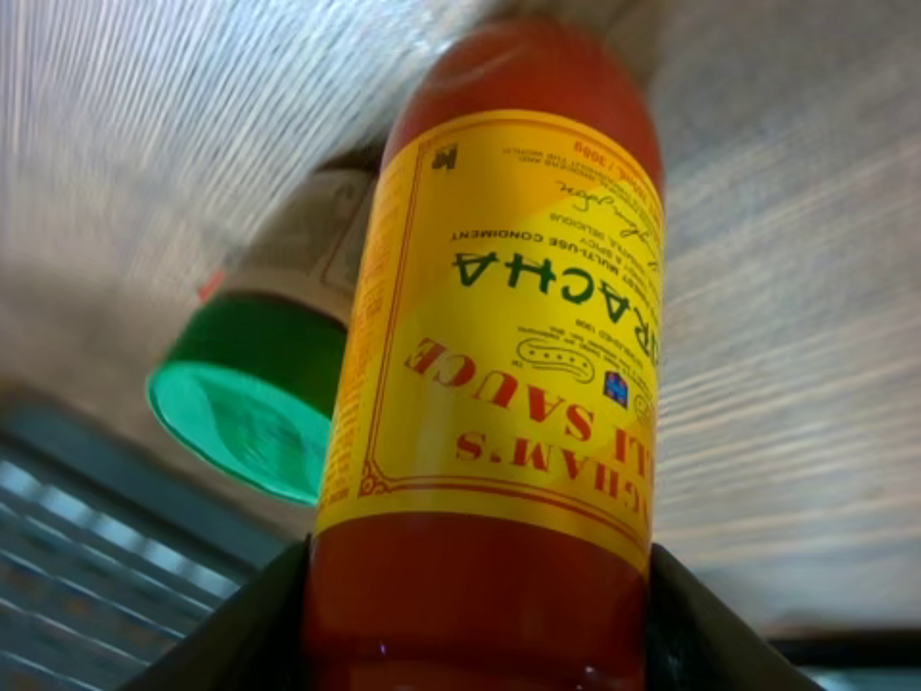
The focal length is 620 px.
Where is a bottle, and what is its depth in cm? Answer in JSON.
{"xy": [480, 557], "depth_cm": 6.9}
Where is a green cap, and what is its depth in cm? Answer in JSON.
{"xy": [242, 386], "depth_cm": 14.4}
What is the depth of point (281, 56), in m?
0.173
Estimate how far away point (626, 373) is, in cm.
8.6
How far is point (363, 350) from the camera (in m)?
0.090
